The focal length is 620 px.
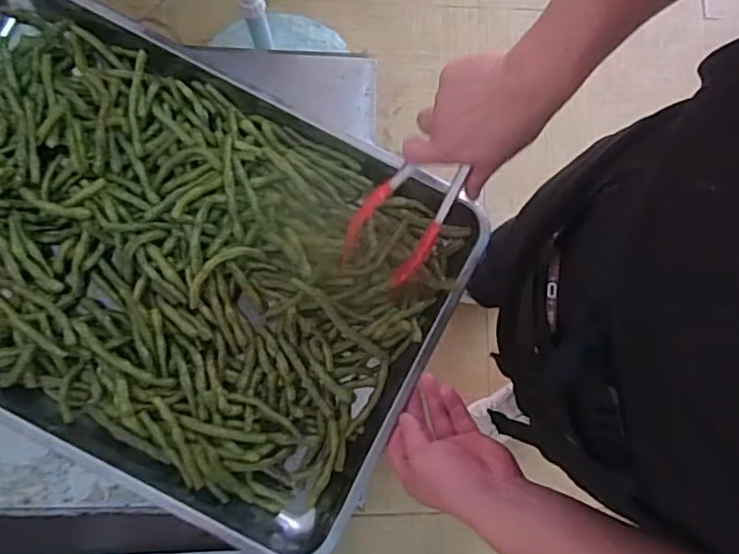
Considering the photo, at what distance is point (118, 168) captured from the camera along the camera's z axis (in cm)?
61.9

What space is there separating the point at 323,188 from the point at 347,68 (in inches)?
5.71

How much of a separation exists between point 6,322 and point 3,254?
0.063 metres

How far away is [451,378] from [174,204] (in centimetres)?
80.5

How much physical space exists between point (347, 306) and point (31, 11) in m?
0.441

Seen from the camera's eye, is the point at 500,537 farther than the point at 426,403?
No

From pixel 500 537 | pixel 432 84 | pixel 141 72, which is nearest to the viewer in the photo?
pixel 500 537

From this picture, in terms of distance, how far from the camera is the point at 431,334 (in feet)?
1.915

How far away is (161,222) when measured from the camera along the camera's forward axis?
0.616 metres

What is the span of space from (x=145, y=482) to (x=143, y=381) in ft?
0.281

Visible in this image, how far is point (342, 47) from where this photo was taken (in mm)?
1340

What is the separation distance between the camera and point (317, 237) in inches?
24.54

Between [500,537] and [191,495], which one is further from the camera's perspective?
[191,495]

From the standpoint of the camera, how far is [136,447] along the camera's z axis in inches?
22.97

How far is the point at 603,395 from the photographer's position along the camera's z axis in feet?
1.181

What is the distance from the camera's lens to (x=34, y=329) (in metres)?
0.580

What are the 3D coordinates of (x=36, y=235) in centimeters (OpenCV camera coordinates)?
(-31.2, -4.1, 61.4)

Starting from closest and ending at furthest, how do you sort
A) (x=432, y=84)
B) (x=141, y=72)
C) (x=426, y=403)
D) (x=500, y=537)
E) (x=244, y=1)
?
(x=500, y=537), (x=426, y=403), (x=141, y=72), (x=244, y=1), (x=432, y=84)

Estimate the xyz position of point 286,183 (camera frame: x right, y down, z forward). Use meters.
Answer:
(-0.080, -0.094, 0.619)

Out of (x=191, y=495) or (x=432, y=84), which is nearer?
(x=191, y=495)

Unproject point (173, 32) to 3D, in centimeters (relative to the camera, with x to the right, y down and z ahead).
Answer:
(-43.3, -55.0, 139.9)

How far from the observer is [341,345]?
0.604m

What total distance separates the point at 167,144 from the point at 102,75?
0.293ft
